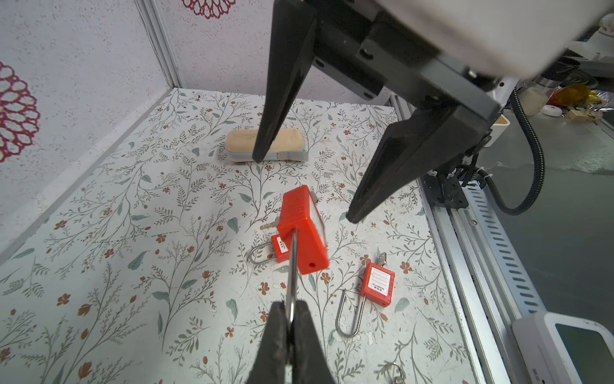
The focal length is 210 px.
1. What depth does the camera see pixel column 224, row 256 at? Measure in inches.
That's 14.0in.
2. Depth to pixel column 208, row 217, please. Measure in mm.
About 402mm.
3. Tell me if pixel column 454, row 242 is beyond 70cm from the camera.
nope
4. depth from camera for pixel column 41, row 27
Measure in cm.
40.2cm from the camera.
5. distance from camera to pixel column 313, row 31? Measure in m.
That's 0.106m.
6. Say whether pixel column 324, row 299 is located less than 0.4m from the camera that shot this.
yep
